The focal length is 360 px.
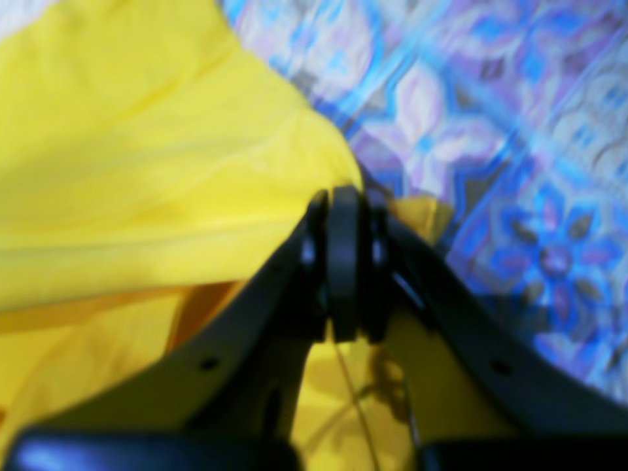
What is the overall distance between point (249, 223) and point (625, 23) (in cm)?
23.1

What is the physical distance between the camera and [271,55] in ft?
0.65

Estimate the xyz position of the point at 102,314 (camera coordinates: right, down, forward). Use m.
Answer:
(-0.095, 0.036, 0.174)

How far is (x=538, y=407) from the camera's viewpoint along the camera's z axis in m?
0.05

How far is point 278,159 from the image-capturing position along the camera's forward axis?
17.0cm

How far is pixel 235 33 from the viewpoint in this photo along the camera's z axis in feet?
0.66

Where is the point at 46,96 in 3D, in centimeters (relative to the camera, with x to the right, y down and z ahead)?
(-13.1, -6.9, 19.2)

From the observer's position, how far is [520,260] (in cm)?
17.2

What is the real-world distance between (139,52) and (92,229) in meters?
0.09

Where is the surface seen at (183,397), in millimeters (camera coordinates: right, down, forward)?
(-18, 23, 53)

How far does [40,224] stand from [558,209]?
10.00 inches

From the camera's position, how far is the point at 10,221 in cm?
18.3

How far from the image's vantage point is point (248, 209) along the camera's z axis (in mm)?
171

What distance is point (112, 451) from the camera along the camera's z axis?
0.04 metres

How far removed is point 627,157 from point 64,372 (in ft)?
0.96

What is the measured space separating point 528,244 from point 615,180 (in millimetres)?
58

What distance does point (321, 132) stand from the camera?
0.555ft

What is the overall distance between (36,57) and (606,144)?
294mm
